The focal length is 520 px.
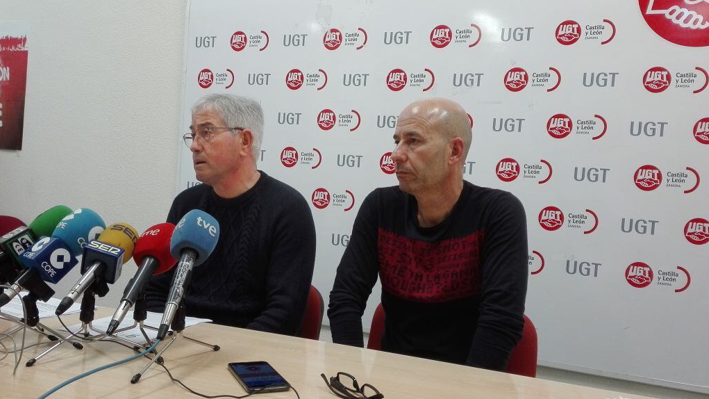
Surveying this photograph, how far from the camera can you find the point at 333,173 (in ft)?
8.70

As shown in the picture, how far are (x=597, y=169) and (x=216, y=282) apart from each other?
5.32ft

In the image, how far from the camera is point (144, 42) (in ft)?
10.3

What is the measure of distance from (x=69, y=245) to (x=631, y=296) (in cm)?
205

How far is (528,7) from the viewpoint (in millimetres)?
2307

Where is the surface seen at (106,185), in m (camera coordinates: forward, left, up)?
(3.23, 1.53, 0.09)

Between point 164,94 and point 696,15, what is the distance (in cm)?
268

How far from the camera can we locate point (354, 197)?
2610mm

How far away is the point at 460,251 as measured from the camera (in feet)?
5.57

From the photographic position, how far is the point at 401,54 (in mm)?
2527

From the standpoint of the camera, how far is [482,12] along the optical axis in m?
2.38

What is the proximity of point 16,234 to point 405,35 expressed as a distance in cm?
187

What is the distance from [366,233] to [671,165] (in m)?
1.30

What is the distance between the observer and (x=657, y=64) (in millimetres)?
2113

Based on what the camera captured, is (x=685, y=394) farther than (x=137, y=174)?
No

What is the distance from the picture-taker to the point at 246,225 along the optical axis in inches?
75.7

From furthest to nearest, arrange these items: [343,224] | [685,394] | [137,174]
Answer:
[137,174]
[343,224]
[685,394]

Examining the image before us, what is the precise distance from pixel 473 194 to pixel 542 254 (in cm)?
70

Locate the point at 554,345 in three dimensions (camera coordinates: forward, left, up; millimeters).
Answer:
(2269, -878, -638)

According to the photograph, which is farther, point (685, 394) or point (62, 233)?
point (685, 394)

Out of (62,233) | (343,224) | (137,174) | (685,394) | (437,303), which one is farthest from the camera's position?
(137,174)

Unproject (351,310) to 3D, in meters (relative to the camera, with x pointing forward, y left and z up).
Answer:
(1.74, 0.01, -0.37)

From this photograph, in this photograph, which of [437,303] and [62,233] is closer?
[62,233]
